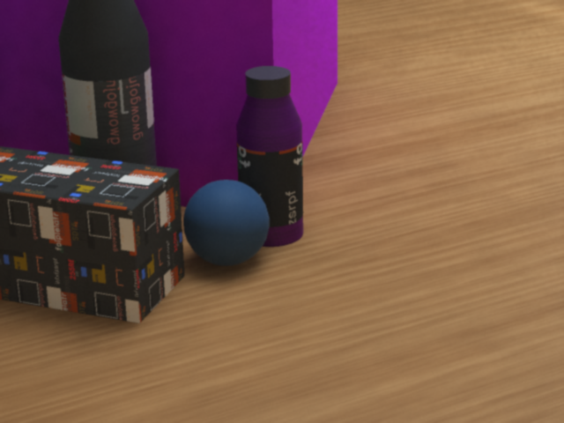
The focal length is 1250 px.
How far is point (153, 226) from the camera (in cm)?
76.4
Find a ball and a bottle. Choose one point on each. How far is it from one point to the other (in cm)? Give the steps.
Ball: at (226, 222), depth ≈ 80.0 cm
Bottle: at (272, 152), depth ≈ 83.0 cm
Offset in the image plane ≈ 5.5 cm
Depth offset = 83.0 − 80.0 = 3.0 cm
Straight-line distance = √(offset in the image plane² + depth offset²) = √(5.5² + 3.0²) = 6.3 cm
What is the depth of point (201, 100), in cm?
88.6
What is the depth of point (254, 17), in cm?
85.3
